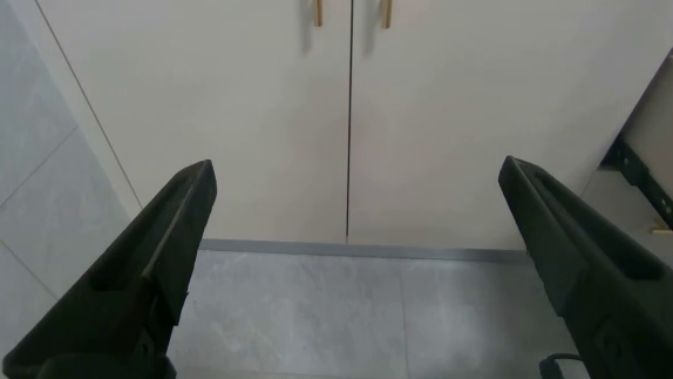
Can you tell if the point at (474, 248) is closer to the camera than the cabinet doors located at (450, 102)? Yes or no?
Answer:
No
What's the distance from my viewpoint to the point at (422, 122) (centimeters)?
Answer:
59.2 cm
From the camera's viewpoint, is the point at (289, 290) closer in than the point at (174, 155)? Yes or no?
Answer:
No
Give the depth of the point at (593, 156) relative to the camera. Answer in centimeters.
Answer:
61.7 cm
From where this photo was taken, how far away is the point at (263, 303) (centimeters)?
Answer:
83.5 cm
